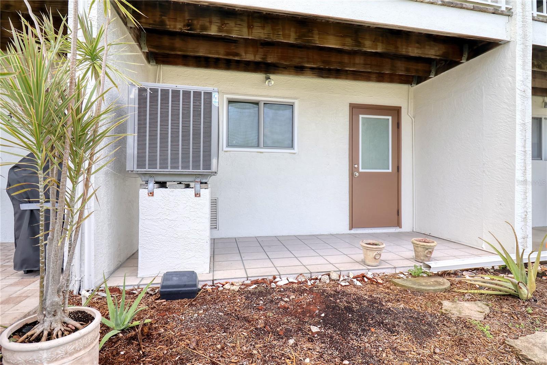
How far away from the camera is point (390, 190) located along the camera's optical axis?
4.43 meters

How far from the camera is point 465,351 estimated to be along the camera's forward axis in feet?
4.84

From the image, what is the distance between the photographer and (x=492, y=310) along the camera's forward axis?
1.95m

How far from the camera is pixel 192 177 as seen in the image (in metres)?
2.49

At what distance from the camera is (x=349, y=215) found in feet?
14.1

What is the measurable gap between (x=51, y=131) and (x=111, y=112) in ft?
4.33

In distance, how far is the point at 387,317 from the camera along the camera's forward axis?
1.80 m

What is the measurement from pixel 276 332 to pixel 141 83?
2.26 metres

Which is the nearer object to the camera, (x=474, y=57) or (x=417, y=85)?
(x=474, y=57)

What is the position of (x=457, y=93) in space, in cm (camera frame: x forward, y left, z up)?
(370, -270, 130)

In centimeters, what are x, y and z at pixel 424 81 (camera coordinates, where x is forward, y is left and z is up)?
(427, -255, 171)

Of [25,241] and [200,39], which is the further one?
[200,39]

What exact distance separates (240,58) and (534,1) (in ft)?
12.4

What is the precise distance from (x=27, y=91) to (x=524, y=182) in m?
4.35

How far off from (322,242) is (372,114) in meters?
2.40

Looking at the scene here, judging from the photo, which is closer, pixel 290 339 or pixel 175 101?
pixel 290 339

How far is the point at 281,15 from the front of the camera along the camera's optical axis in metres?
2.81

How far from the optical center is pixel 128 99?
91.6 inches

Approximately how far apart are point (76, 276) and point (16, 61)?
1.73 m

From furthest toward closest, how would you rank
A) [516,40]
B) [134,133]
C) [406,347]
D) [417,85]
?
[417,85], [516,40], [134,133], [406,347]

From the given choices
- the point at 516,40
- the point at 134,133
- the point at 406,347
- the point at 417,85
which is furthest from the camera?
the point at 417,85

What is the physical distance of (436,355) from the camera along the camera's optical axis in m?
1.43

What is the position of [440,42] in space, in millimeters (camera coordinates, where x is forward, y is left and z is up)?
(3396, -2245, 1873)
